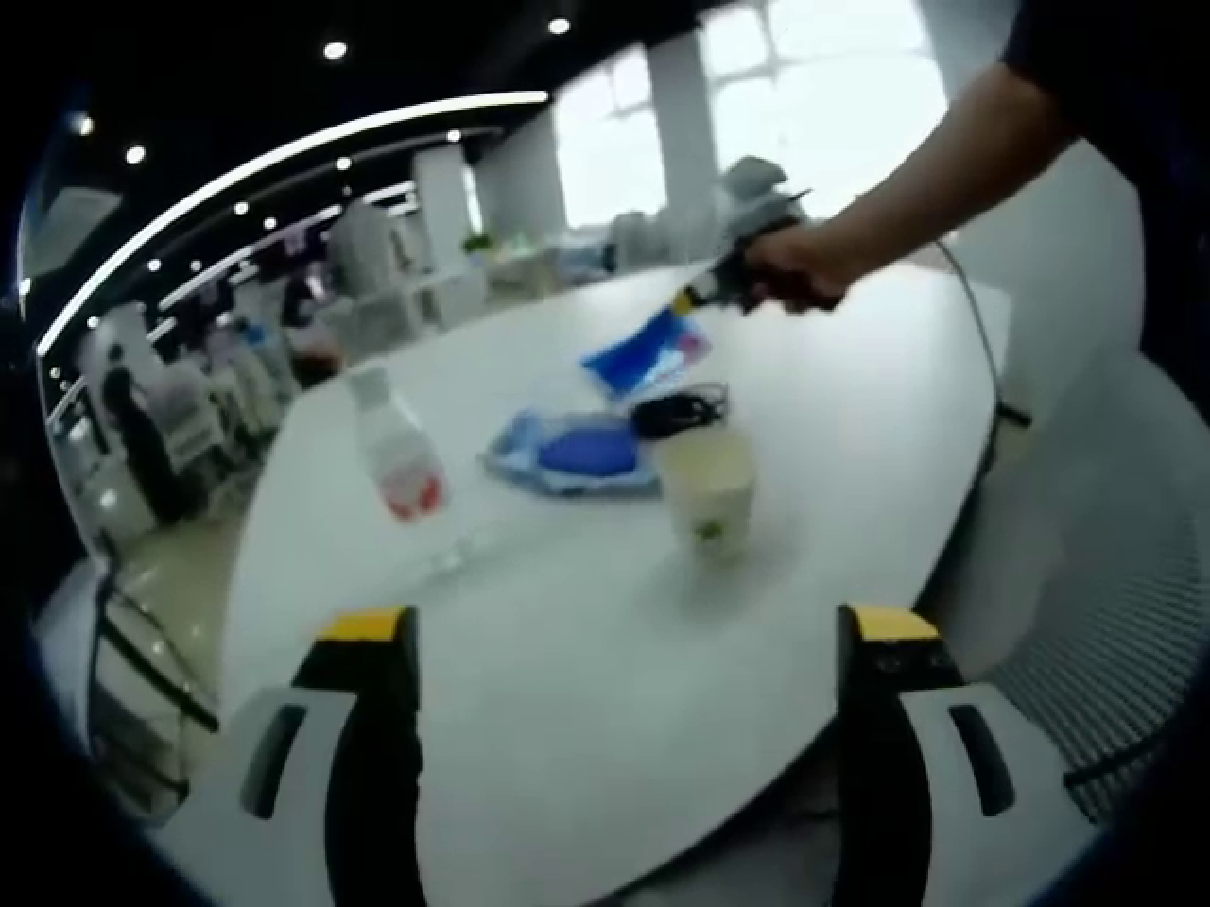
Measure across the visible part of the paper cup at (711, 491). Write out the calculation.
Physical size ~ 9.4 cm
Opposite edges: (695, 430), (729, 556)
Size in the image = sqrt((729 - 695)**2 + (556 - 430)**2) = 131 px
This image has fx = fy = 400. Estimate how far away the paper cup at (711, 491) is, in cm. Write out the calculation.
Distance = focal length * physical size / size in the image = 400 * 9.4 / 131 = 28.7 cm
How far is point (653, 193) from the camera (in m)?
3.15
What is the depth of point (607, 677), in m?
0.22
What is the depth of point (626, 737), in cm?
18.1
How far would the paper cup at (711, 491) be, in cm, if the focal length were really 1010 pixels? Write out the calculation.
Distance = focal length * physical size / size in the image = 1010 * 9.4 / 131 = 72.5 cm
